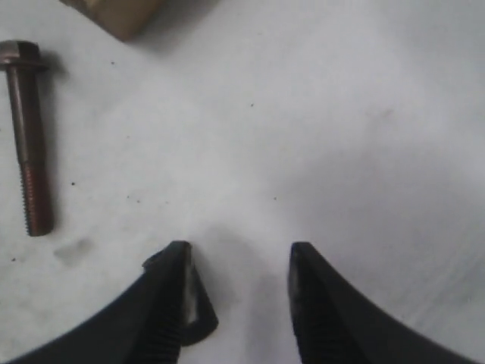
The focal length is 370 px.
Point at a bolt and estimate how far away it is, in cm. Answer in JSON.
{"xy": [20, 61], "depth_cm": 14.0}
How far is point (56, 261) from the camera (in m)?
0.155
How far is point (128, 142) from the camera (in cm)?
15.5
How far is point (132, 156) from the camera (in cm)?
15.5
